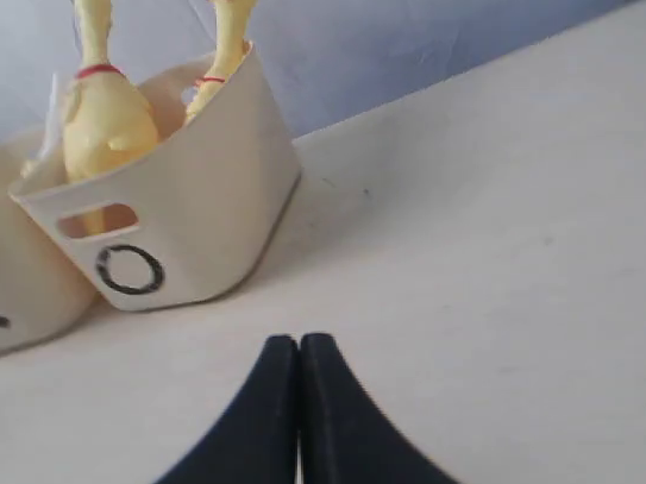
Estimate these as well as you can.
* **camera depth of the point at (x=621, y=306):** 34.2 centimetres
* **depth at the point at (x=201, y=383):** 42.2 centimetres
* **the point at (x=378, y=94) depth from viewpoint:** 81.4 centimetres
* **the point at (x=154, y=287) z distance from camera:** 50.0 centimetres
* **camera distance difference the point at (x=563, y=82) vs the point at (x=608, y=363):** 23.7 centimetres
